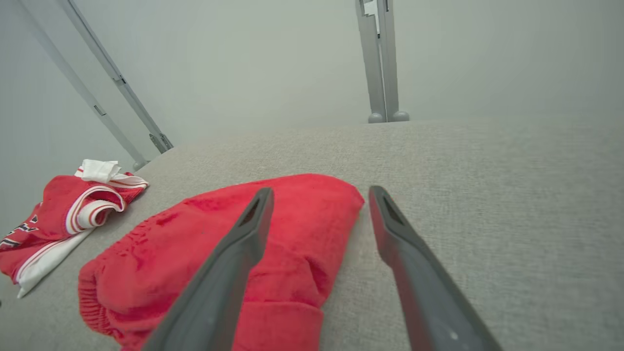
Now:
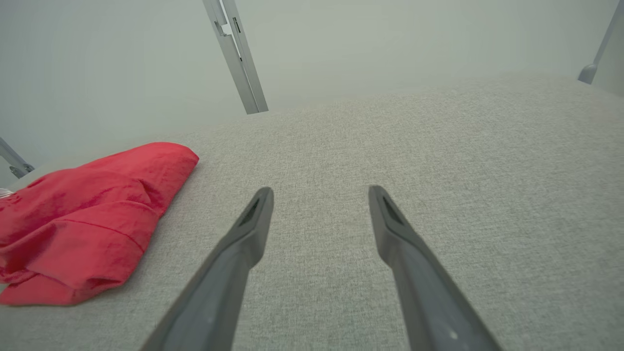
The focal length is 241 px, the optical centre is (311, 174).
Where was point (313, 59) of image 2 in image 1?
[482, 47]
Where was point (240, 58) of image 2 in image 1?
[379, 44]
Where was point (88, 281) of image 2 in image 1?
out of view
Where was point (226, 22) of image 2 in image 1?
[372, 0]
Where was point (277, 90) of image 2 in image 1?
[417, 85]
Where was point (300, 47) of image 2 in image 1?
[467, 30]
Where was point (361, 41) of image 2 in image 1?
[567, 25]
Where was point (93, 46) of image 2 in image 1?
[227, 28]
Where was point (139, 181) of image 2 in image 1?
[304, 258]
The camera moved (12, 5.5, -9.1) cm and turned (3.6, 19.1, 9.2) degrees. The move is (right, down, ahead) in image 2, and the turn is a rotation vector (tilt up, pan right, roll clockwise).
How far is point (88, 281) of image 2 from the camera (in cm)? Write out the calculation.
In image 1: out of view, so can't triangulate
Depth by eye ~ 16.9 cm
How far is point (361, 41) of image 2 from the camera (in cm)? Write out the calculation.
In image 1: (567, 25)
Lens distortion: too large to triangulate
Depth by eye ~ 62.7 cm
